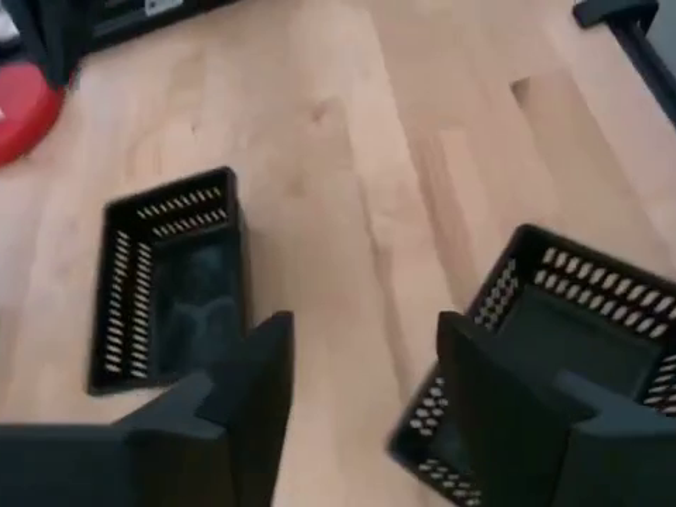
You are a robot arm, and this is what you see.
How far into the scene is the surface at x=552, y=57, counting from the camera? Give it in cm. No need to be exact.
about 39 cm
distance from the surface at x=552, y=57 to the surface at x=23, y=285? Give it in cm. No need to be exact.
about 53 cm
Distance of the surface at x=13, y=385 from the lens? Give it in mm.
about 379 mm
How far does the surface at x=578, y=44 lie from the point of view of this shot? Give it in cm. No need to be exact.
about 39 cm
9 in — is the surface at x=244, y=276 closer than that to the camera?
nope
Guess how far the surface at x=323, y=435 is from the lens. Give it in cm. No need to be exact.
about 30 cm
